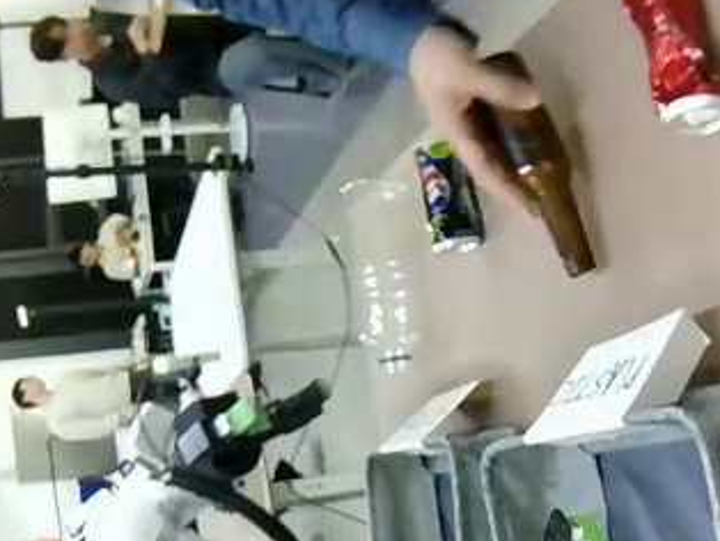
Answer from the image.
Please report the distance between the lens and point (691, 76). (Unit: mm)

511

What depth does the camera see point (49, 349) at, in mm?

5079

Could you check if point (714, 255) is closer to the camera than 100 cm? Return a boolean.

True

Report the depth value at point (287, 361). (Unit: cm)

284.3

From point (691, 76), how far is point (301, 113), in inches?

126.4

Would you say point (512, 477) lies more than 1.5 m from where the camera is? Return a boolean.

False

